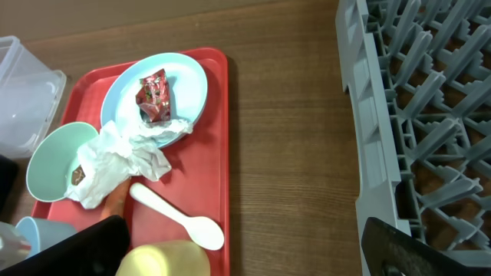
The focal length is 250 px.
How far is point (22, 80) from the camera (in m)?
0.415
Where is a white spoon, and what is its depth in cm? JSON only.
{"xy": [205, 232], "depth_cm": 29.5}
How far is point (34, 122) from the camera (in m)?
0.440
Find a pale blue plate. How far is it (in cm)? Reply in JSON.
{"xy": [185, 72], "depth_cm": 41.5}
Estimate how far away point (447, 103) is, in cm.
30.3
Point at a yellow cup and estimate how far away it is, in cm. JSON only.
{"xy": [174, 257], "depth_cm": 23.6}
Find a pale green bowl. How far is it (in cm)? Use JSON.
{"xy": [54, 163], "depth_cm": 37.7}
